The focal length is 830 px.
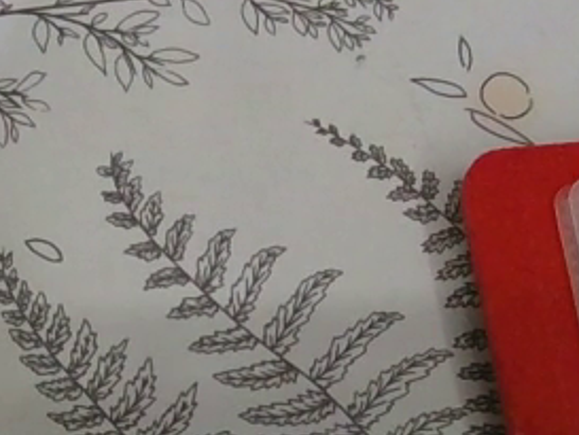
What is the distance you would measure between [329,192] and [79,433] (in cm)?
4.6

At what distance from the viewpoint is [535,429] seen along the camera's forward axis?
10.3 centimetres

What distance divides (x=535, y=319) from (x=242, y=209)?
1.59 inches

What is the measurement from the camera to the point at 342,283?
111 mm

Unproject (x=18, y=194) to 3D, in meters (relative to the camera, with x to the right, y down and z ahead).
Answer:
(-0.036, -0.003, 0.108)

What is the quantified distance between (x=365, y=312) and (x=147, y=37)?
1.94 inches

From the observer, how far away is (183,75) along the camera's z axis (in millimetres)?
118

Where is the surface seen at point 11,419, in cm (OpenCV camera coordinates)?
(-3.5, 2.5, 9.9)

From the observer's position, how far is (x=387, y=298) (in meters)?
0.11

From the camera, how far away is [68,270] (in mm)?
106

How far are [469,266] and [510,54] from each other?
0.03m

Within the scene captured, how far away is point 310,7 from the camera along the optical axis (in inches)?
4.88

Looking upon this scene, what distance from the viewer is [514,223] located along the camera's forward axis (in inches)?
4.37

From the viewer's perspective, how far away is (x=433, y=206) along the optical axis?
116 millimetres

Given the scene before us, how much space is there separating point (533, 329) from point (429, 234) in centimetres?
1.9

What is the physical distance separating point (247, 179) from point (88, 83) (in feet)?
0.09

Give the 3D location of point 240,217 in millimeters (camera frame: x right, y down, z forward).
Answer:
(-7, 0, 112)

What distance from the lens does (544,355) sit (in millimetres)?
106
